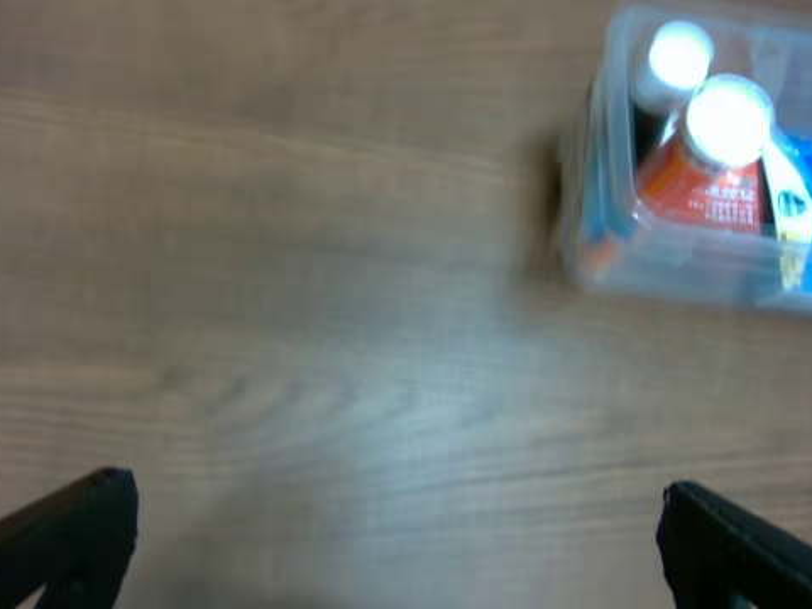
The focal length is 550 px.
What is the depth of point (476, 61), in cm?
38.8
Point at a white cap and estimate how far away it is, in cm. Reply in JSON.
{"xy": [729, 109], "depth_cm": 21.9}
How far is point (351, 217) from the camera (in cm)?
33.9
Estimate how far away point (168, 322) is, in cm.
30.6
